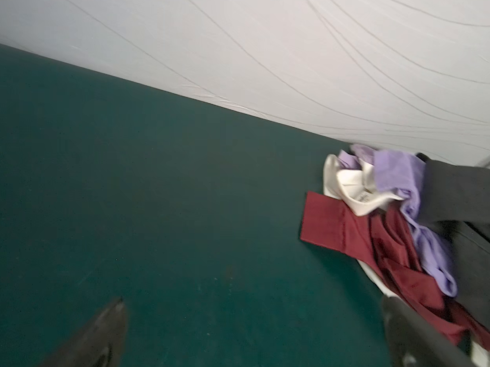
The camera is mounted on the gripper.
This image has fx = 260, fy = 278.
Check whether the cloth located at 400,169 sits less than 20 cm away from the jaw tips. no
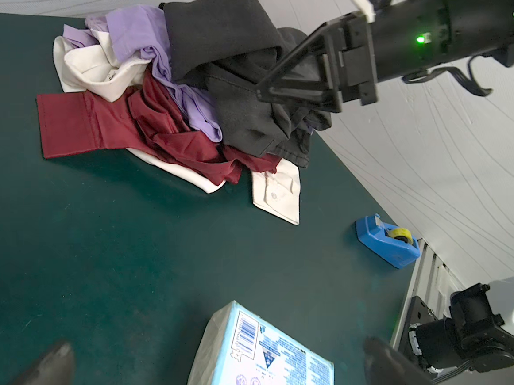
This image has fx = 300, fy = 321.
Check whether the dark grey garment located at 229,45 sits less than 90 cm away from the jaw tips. yes
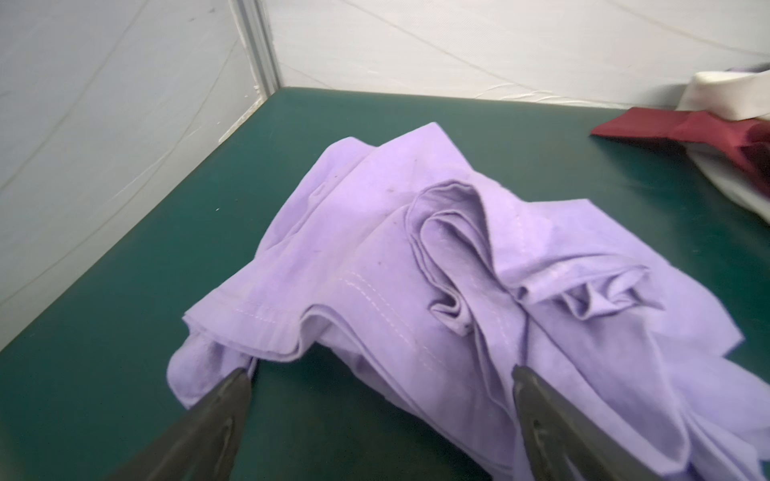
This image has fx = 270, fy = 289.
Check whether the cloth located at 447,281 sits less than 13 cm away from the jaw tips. yes
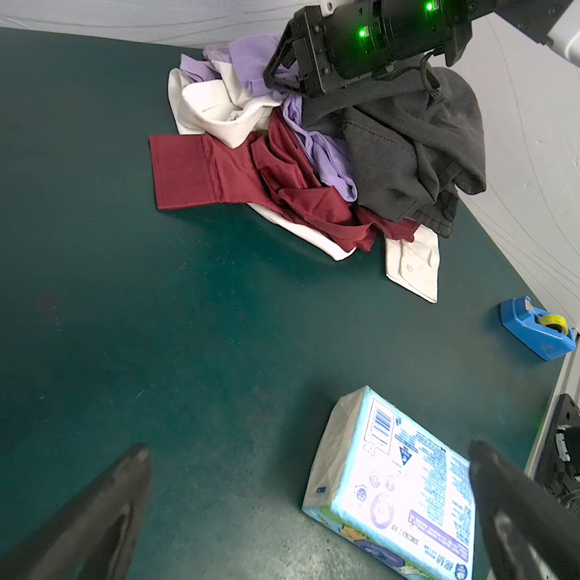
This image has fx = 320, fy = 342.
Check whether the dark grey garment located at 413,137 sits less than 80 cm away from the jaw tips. yes
